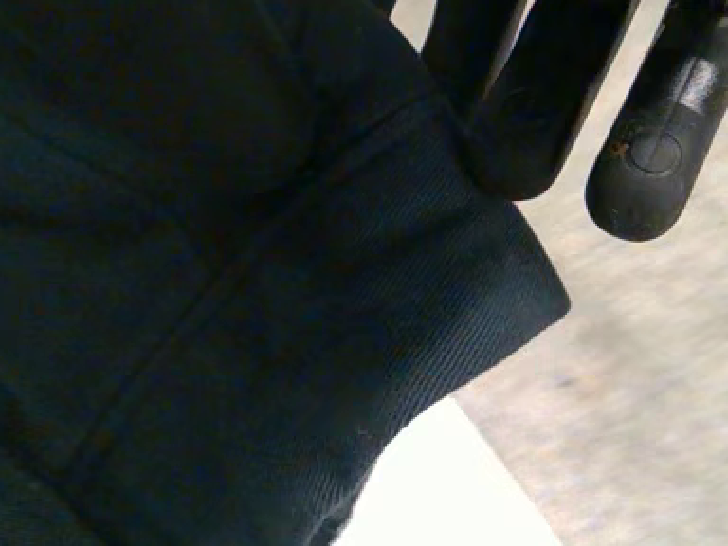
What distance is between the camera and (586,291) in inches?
25.31

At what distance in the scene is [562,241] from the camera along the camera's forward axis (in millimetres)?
643

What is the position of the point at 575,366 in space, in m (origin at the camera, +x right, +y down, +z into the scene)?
(0.188, 0.083, 0.661)

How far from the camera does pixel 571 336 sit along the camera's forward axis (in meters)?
0.66

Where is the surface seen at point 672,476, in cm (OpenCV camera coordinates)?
(26.6, 17.6, 64.3)

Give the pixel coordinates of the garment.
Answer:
(91,393)

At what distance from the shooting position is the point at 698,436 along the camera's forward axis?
2.053ft

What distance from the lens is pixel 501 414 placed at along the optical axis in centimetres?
70.3

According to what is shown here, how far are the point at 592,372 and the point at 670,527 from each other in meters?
0.15

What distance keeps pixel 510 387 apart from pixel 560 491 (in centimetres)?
10.6

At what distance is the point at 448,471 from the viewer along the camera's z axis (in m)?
0.65

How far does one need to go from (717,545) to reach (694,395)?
134mm

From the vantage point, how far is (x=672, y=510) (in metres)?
0.65

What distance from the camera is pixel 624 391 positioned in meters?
0.65
